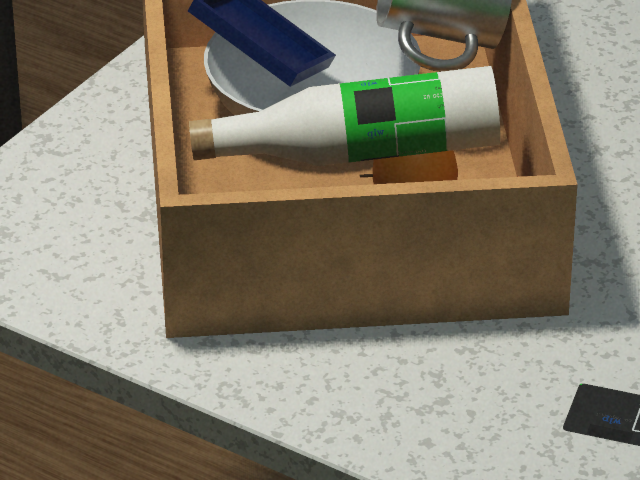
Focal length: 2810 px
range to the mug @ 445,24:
2.2 metres
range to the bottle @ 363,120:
2.1 metres
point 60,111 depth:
2.3 metres
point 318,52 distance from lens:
2.3 metres
